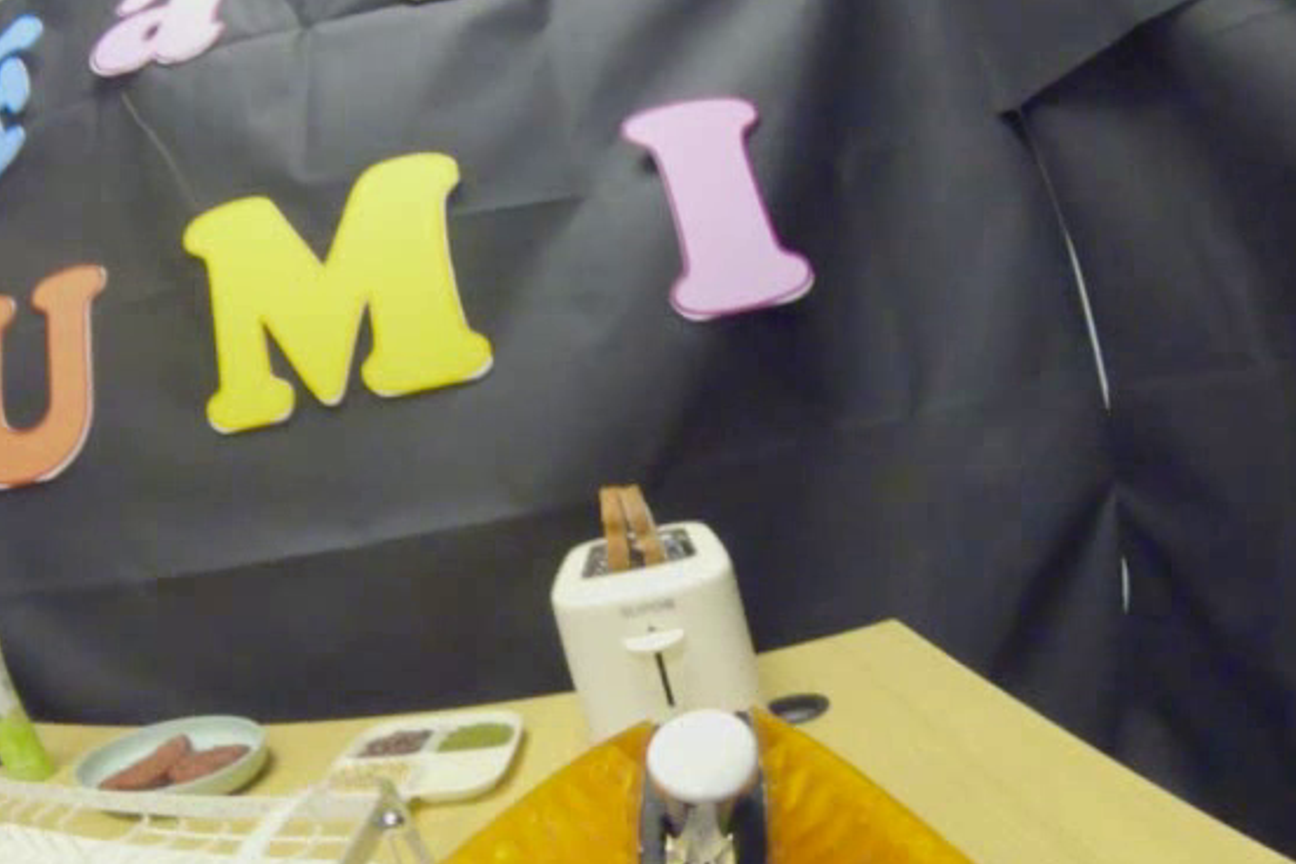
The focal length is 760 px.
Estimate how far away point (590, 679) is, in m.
0.457
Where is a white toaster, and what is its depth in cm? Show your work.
Pixel: (656, 639)
Edges: (565, 646), (740, 609)
Size in the image = √((740 - 565)² + (646 - 609)²) = 179 px
Physical size ≈ 11.4 cm
Depth = focal length × physical size / size in the image = 760 × 11.4 / 179 = 48.4 cm
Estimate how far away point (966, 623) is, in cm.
81.8
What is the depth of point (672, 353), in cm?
79.6
